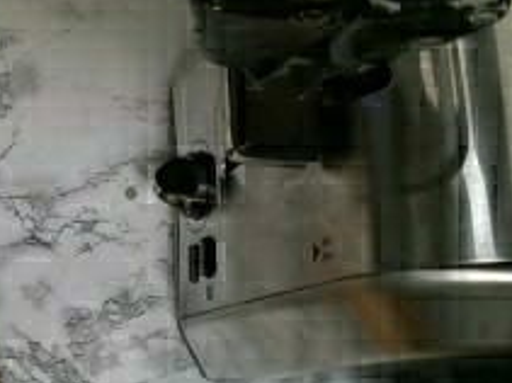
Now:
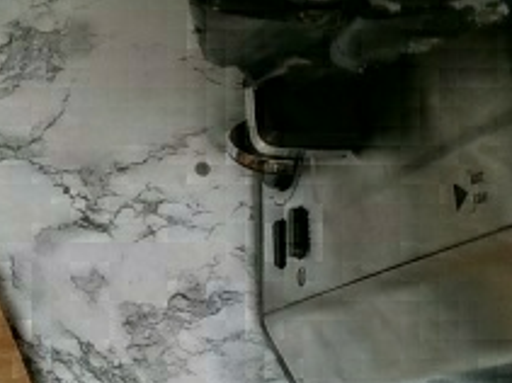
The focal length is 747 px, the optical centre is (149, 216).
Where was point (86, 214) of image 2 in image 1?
[33, 233]
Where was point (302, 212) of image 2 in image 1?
[210, 241]
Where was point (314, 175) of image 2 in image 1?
[221, 212]
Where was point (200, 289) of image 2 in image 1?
[128, 295]
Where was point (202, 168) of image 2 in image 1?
[131, 192]
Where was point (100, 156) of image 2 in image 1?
[45, 183]
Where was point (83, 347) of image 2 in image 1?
[32, 346]
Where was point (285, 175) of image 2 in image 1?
[199, 208]
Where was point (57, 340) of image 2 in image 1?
[10, 340]
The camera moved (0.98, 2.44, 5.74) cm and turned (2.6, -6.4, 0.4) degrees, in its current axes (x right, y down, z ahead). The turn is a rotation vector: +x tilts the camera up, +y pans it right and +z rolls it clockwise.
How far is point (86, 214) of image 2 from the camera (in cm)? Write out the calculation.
Match in image 1: (33, 233)
Lens distortion: small
Without the rotation = (33, 233) rotated by (-2.6, 6.4, -0.4) degrees = (117, 267)
Disparity in y = 267 - 214 = 53 px
Pixels from centre = 267 - 216 = 51 px
Depth = (focal length · move down - pixels from centre · move ahead) / disparity = (747 · 2.44 - 51 · 5.74) / 53 = (1822.68 - 292.74) / 53 = 1529.94 / 53 = 28.9 cm
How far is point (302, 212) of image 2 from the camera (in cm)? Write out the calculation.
Match in image 1: (210, 241)
Lens distortion: small
Without the rotation = (210, 241) rotated by (-2.6, 6.4, -0.4) degrees = (296, 275)
Disparity in y = 275 - 212 = 63 px
Pixels from centre = 275 - 216 = 59 px
Depth = (focal length · move down - pixels from centre · move ahead) / disparity = (747 · 2.44 - 59 · 5.74) / 63 = (1822.68 - 338.66) / 63 = 1484.02 / 63 = 23.6 cm
